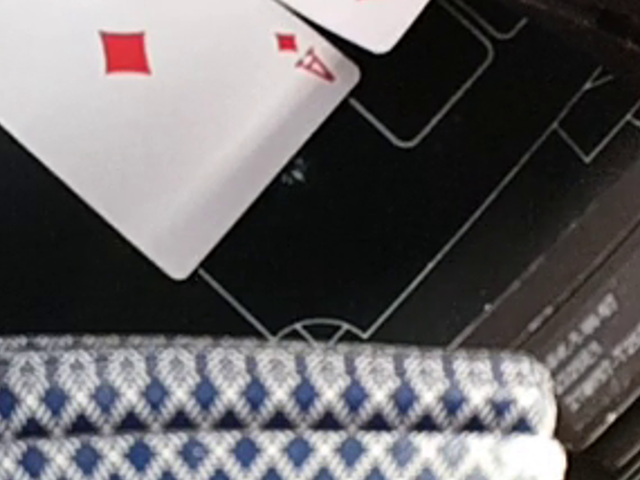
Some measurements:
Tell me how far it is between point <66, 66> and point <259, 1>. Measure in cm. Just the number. 4.6
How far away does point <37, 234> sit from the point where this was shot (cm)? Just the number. 15.9
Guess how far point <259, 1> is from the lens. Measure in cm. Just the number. 16.3
